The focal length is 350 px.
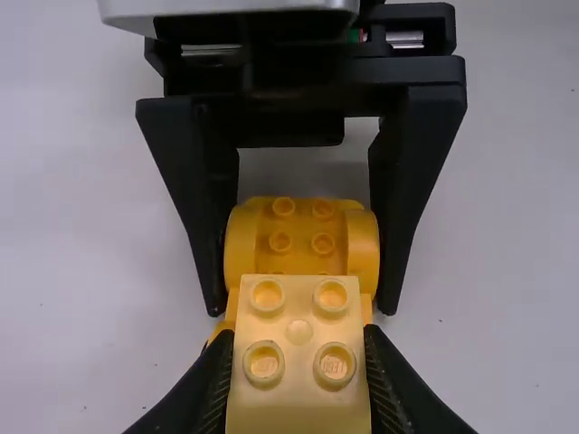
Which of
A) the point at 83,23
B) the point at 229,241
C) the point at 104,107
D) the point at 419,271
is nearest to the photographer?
the point at 229,241

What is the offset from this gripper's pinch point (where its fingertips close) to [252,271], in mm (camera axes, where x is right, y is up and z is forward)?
(-16, 16, 30)

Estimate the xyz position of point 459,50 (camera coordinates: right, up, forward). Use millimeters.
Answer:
(113, 119, 244)

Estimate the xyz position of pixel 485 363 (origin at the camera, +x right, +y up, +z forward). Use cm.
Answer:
(7.2, -5.5, 13.3)

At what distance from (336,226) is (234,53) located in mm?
70

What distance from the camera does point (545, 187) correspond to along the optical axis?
0.587ft

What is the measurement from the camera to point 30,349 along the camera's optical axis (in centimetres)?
13.7

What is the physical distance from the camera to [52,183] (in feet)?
0.599

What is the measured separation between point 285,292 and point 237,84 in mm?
69

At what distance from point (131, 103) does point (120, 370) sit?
15.8 centimetres

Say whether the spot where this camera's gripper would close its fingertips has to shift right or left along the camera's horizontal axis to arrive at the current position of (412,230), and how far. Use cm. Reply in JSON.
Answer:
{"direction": "right", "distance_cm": 3.9}

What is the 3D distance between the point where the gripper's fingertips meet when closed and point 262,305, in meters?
0.016

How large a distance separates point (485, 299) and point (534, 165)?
0.088 meters

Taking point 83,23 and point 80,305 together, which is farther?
point 83,23

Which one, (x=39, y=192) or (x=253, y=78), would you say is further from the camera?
(x=39, y=192)

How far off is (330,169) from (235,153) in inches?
2.08

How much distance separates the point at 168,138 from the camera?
111mm

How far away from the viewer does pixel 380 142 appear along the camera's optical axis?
0.465 ft

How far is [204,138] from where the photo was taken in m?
0.115

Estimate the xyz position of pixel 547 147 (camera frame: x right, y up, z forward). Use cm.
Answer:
(13.9, 4.0, 19.4)

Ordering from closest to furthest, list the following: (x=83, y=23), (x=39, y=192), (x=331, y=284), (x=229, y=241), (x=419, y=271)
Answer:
(x=331, y=284) < (x=229, y=241) < (x=419, y=271) < (x=39, y=192) < (x=83, y=23)

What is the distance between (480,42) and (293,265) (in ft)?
0.746

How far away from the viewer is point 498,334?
0.139 m

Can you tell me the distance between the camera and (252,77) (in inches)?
4.18

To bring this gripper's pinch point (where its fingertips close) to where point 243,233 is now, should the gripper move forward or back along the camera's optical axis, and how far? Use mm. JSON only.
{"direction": "forward", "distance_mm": 33}

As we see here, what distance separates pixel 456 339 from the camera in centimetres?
13.9

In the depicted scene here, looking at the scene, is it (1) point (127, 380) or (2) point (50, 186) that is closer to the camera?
(1) point (127, 380)
